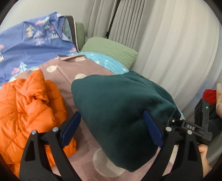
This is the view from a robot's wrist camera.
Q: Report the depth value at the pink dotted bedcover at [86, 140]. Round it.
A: 15 cm
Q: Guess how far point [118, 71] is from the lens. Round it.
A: 46 cm
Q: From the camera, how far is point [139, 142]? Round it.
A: 9 cm
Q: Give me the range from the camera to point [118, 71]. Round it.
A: 46 cm
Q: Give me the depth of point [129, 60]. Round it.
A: 57 cm
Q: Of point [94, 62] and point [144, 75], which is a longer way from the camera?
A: point [144, 75]
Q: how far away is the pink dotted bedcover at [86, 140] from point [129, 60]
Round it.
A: 55 cm
